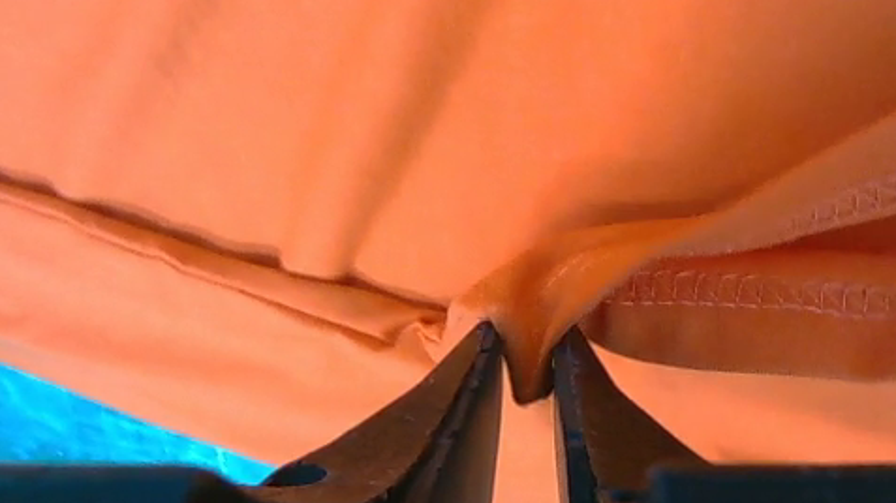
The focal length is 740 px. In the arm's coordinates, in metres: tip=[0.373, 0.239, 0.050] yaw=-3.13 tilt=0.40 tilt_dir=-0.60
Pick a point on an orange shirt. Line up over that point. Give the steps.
Orange shirt: at (526, 344)
Going straight down, the gripper lands at: (526, 337)
Offset right in the image ≈ 0.002 m
Offset up in the image ≈ 0.003 m
Image right, in the arm's axes = (cos(yaw), sin(yaw)) = (cos(-3.13), sin(-3.13)) = (-1.000, -0.012)
Image up, in the arm's axes = (-sin(yaw), cos(yaw)) = (0.012, -1.000)
Move = offset right * image right + offset up * image up = 0.002 * (-1.000, -0.012) + 0.003 * (0.012, -1.000) = (-0.002, -0.003) m
New position = tip + move = (0.373, 0.239) + (-0.002, -0.003) = (0.371, 0.236) m
Length of the move = sqrt((-0.002)^2 + (-0.003)^2) = 0.004 m
Already lined up (within 0.02 m)? 0.004 < 0.02, so yes
